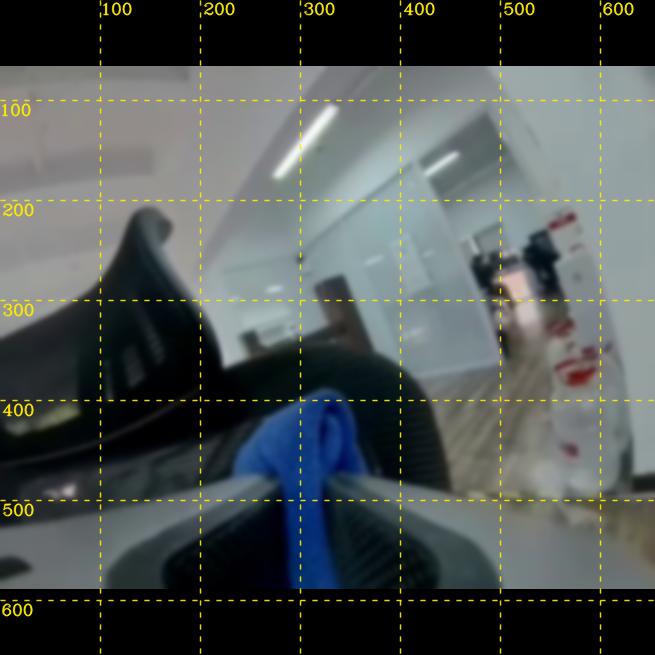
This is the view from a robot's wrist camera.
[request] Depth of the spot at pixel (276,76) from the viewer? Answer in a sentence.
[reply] It's 139.1cm away.
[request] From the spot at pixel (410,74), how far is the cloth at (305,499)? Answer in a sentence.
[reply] It's about 372.8cm.
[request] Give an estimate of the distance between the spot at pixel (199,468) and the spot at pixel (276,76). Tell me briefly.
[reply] Somewhere around 196.3cm.
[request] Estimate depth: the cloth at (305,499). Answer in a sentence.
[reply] I'd estimate 9.4cm.
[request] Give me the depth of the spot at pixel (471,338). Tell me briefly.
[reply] 309.9cm, roughly.
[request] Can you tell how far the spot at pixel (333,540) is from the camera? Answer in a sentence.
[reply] It's about 9.0cm away.
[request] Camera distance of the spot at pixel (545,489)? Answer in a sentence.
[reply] I'd estimate 106.8cm.
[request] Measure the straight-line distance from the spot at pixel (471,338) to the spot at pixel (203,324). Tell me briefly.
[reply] Around 337.4cm, point to point.
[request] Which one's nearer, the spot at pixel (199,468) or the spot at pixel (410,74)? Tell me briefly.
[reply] The spot at pixel (199,468).
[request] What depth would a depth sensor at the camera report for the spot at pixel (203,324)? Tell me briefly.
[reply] Looks like 14.7cm.
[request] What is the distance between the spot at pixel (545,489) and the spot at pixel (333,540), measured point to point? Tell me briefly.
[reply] Roughly 151.8cm in a straight line.
